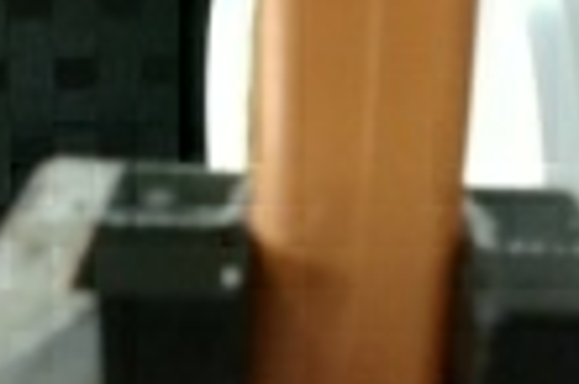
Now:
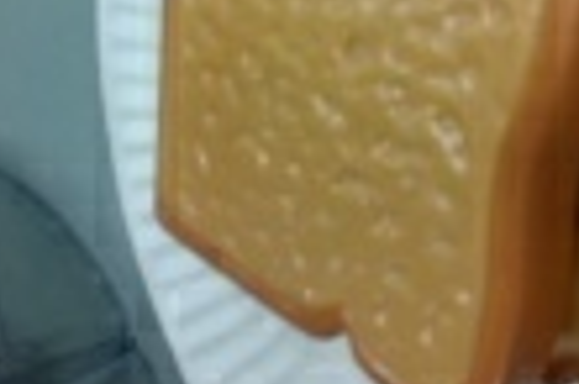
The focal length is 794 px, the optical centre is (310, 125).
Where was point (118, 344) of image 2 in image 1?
out of view
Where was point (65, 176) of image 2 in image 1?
out of view
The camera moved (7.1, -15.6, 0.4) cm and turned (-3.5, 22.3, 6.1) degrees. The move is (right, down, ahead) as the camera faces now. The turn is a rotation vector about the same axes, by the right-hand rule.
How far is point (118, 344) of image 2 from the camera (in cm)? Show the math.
Same point in image 1: out of view, so can't triangulate
Depth: about 25.1 cm
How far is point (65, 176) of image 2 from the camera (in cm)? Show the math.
Same point in image 1: out of view, so can't triangulate
Depth: about 26.6 cm
